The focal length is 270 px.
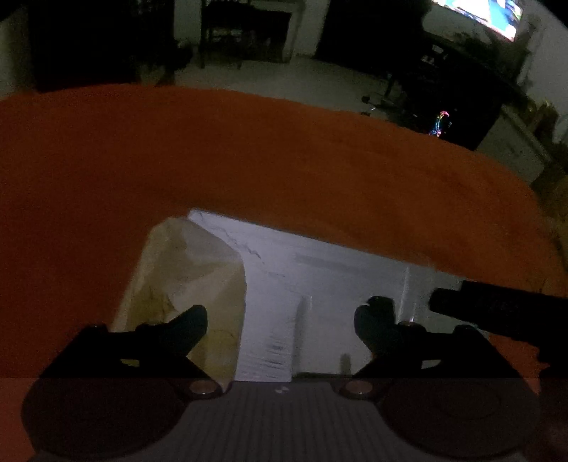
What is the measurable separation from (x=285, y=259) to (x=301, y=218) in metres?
0.10

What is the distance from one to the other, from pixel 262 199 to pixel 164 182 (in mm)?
149

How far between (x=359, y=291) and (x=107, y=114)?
618 mm

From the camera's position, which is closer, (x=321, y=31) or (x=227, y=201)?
(x=227, y=201)

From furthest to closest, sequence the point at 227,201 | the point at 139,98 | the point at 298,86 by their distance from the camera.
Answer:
the point at 298,86, the point at 139,98, the point at 227,201

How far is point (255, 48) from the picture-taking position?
2.12 m

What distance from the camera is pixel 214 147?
0.41 m

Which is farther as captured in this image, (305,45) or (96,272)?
(305,45)

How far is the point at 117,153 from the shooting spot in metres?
0.37

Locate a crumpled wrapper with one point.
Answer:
(185,270)

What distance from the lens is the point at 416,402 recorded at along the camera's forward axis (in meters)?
0.05

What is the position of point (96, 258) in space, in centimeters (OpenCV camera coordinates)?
(-23.6, 0.7, 26.9)

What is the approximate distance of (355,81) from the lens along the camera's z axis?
2.22m

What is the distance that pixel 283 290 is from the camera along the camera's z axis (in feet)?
0.82

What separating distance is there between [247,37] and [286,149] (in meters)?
2.51

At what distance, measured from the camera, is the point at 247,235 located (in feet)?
0.91

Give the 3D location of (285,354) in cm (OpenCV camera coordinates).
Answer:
(-0.1, 9.0, 22.4)

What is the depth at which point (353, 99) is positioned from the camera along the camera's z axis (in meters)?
1.92
